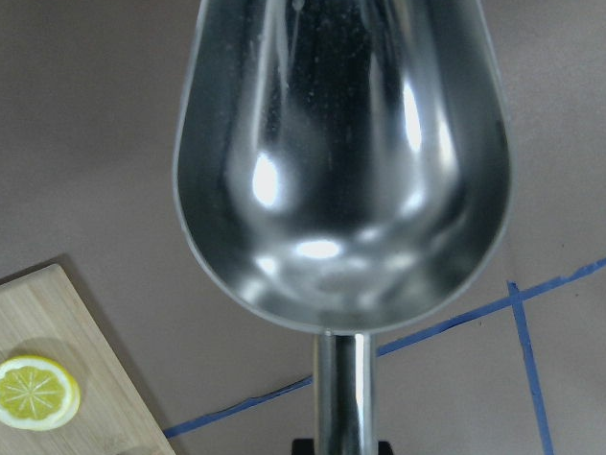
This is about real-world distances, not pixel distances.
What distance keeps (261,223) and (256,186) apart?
1.2cm

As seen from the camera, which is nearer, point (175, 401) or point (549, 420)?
point (175, 401)

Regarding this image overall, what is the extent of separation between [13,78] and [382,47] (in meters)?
0.268

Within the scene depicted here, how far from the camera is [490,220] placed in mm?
146

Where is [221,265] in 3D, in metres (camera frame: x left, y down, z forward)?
(0.026, 0.012, 0.143)

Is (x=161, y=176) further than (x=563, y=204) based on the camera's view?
No

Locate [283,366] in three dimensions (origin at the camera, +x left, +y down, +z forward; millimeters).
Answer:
(17, 122, 389)

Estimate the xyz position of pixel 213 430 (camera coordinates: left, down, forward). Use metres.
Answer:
(0.081, 0.182, 0.399)

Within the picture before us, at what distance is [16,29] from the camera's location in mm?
286

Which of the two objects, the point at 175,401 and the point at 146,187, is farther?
the point at 175,401

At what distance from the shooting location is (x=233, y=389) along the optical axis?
15.32 inches

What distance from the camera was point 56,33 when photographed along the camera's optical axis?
289 millimetres

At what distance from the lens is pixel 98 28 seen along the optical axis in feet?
0.958

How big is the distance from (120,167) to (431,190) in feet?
0.819

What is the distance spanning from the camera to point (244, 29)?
0.147m

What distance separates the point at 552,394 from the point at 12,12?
1.816ft

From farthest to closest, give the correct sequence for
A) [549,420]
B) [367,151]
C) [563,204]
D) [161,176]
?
[549,420], [563,204], [161,176], [367,151]

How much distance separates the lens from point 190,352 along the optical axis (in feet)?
1.223

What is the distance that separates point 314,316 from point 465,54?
10.8cm

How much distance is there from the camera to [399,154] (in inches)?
5.65

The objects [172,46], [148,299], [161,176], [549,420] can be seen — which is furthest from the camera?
[549,420]

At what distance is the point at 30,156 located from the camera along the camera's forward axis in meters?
0.310

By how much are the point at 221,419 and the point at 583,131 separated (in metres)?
0.394
